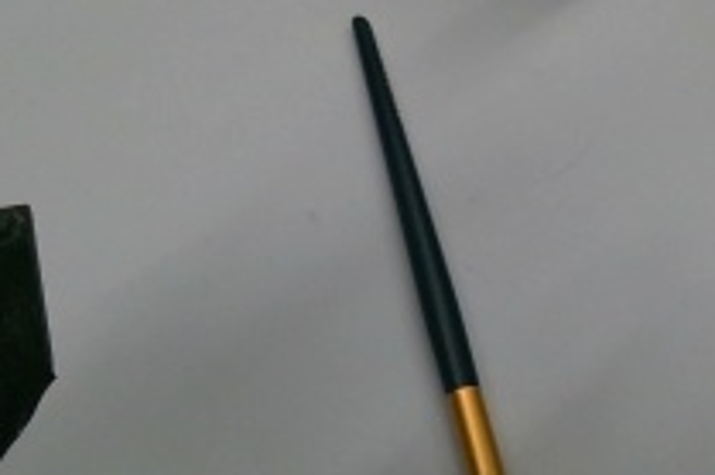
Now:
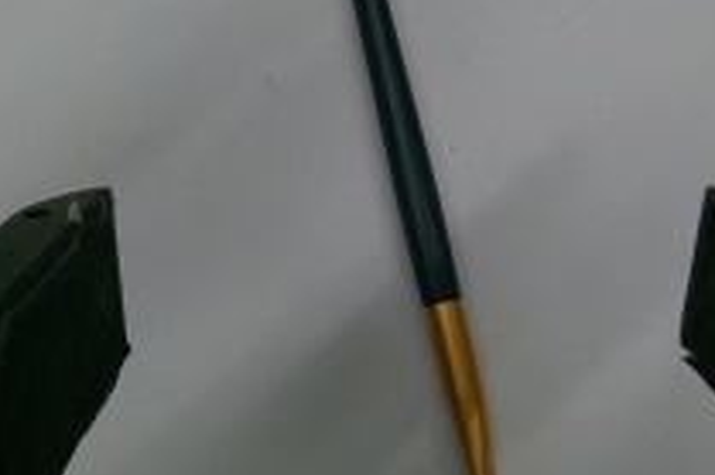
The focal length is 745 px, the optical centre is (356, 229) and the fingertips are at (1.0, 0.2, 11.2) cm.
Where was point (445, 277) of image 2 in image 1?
[466, 366]
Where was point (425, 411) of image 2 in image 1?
out of view
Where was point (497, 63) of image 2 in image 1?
[506, 201]
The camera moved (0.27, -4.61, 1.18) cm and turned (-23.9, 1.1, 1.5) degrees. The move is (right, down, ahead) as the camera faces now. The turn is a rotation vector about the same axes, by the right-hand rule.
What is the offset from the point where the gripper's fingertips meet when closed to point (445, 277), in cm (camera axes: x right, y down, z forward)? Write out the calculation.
Match in image 1: (466, 366)
Lens distortion: small
Corrected for the turn = (466, 366) rotated by (23.9, -1.1, -1.5) degrees = (452, 48)
Disparity in y = 48 - 277 = -229 px
Pixels from centre = 48 - 229 = -181 px
Depth = (focal length * move down - pixels from centre * move ahead) / disparity = (745 * (-4.61) - (-181) * 1.18) / (-229) = (-3434.45 - (-213.58)) / (-229) = -3220.87 / (-229) = 14.1 cm
Right of the camera = (x - centre x) * depth / focal length = (445 - 356) * 14.1 / 745 = 1.7 cm
Down from the camera = (y - centre y) * depth / focal length = (277 - 229) * 14.1 / 745 = 0.9 cm
From the fingertips = (right, down, depth) - fingertips = (1.7, 0.9, 14.1) - (1.0, 0.2, 11.2) = (0.7, 0.7, 2.9) cm
If I closed now, would that point be between the fingertips? no
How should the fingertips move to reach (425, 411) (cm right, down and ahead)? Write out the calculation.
Match in image 1: out of view, so can't triangulate
Depth by eye ≈ 14.2 cm
Right of the camera = (x - centre x) * depth / focal length = (425 - 356) * 14.2 / 745 = 1.3 cm
Down from the camera = (y - centre y) * depth / focal length = (411 - 229) * 14.2 / 745 = 3.5 cm
From the fingertips = (right, down, depth) - fingertips = (1.3, 3.5, 14.2) - (1.0, 0.2, 11.2) = (0.3, 3.3, 3.0) cm
If I closed now, would that point be between the fingertips? no
